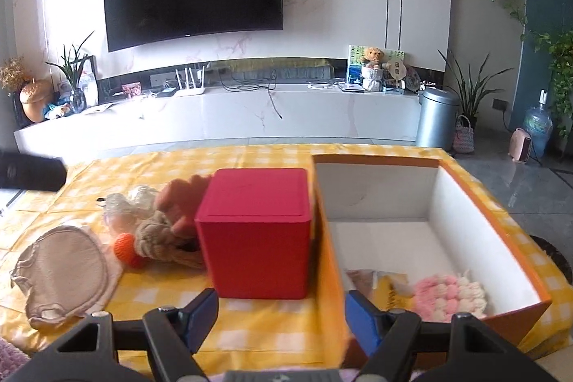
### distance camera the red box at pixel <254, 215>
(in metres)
About 0.303 metres.

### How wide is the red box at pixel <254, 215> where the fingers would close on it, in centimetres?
About 11.3 centimetres.

